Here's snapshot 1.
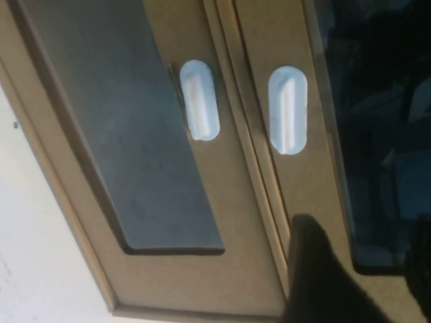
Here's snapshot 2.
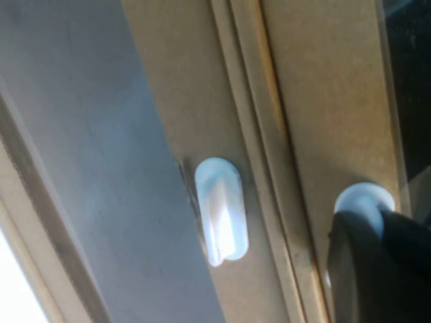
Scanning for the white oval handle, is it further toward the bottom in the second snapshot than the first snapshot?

yes

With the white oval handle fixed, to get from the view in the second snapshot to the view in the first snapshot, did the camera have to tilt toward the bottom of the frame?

yes

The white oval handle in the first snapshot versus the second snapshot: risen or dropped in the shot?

risen

